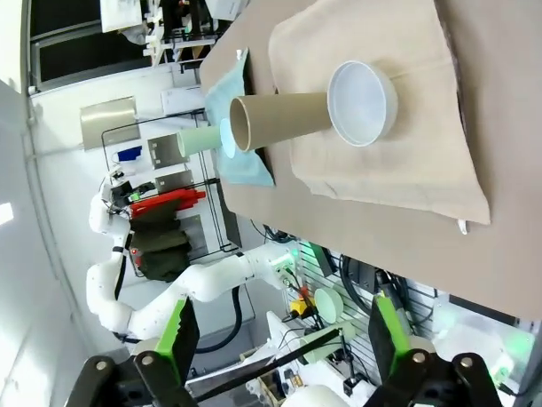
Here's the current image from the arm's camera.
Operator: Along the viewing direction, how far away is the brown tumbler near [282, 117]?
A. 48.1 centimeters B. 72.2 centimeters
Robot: A. 48.1 centimeters
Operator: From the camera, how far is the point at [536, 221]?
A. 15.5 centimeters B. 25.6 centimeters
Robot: B. 25.6 centimeters
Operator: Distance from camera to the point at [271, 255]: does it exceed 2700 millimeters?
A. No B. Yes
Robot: A. No
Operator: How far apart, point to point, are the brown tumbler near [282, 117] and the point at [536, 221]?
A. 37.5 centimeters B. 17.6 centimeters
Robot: A. 37.5 centimeters
